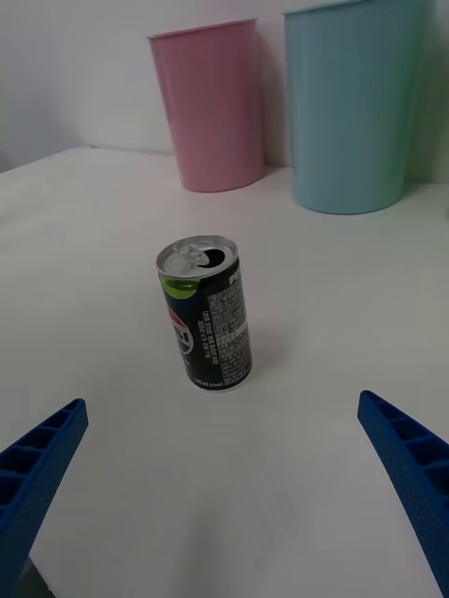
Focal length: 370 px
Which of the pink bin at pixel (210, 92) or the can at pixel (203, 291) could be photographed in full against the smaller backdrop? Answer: the can
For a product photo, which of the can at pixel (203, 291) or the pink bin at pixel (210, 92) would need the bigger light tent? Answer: the pink bin
